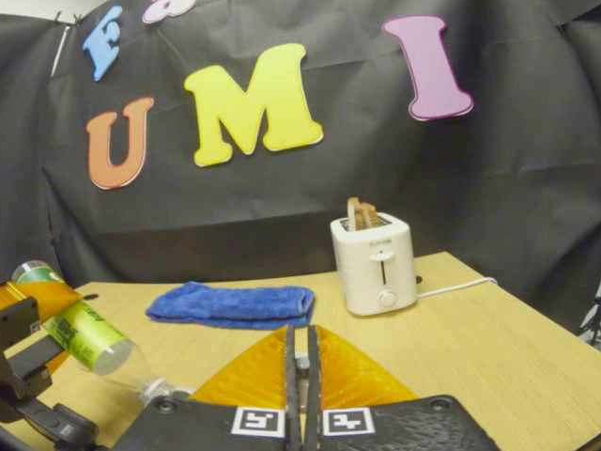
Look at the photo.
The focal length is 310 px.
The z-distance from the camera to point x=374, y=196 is 67 cm.
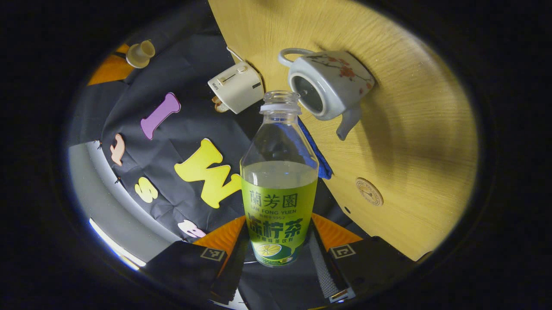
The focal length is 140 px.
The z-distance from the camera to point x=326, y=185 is 67 cm.
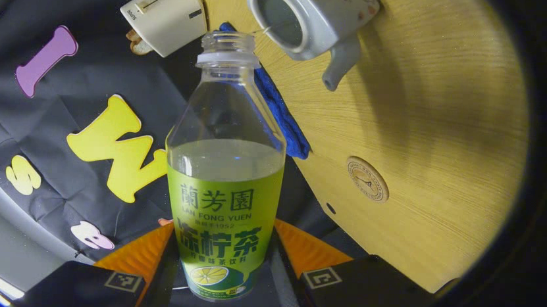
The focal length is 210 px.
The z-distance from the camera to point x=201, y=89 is 9 cm.
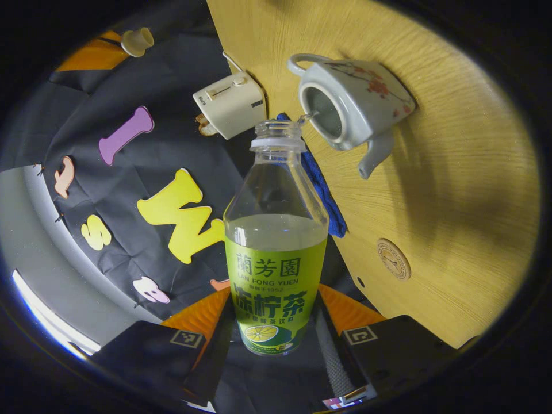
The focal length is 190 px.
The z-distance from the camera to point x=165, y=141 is 53 cm.
